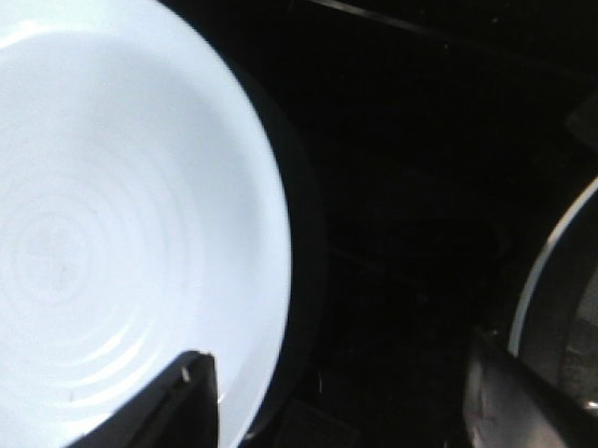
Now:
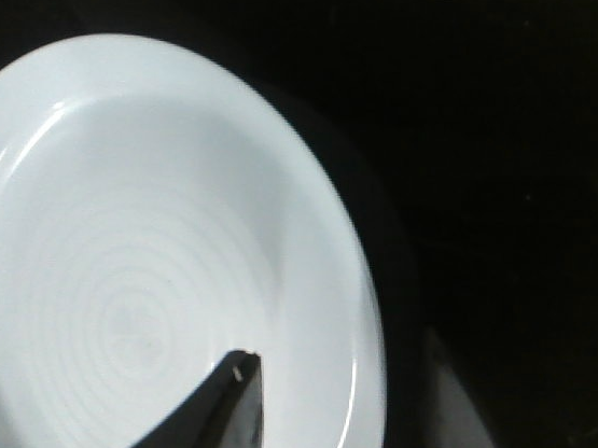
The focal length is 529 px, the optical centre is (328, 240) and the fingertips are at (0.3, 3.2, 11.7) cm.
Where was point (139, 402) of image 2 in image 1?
[40, 322]
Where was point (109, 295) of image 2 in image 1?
[27, 216]
